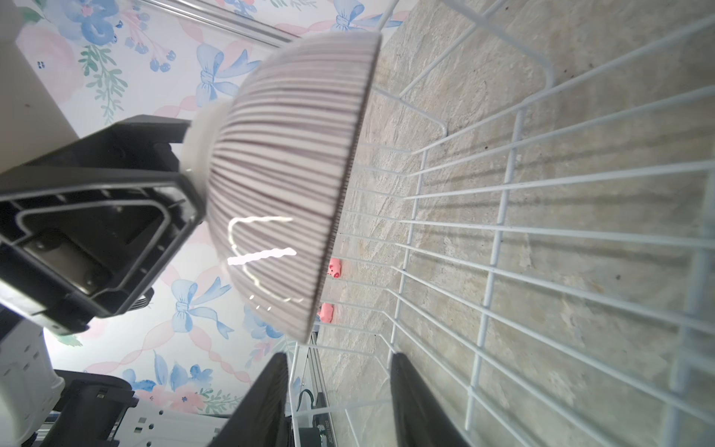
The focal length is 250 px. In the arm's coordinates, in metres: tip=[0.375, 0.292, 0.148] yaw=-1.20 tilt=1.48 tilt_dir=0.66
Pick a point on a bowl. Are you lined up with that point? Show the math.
Bowl: pixel (286, 174)
Going straight down, the gripper lands at: (588, 393)
Error right in the image ≈ 0.063 m, ignoring height (the point only appears left of the landing spot because of the viewpoint)
Error up in the image ≈ 0.018 m
Image right, in the arm's axes = (cos(yaw), sin(yaw)) = (cos(-1.20), sin(-1.20)) = (0.362, -0.932)
Image up, in the arm's axes = (-sin(yaw), cos(yaw)) = (0.932, 0.362)
Move = error right × image right + error up × image up = 0.063 × (0.362, -0.932) + 0.018 × (0.932, 0.362) = (0.040, -0.052) m
New position = tip + move = (0.375, 0.292) + (0.040, -0.052) = (0.415, 0.240) m
Distance to move = √(0.040² + (-0.052)²) = 0.066 m
Lined up (within 0.02 m)? 0.066 ≥ 0.02, so no
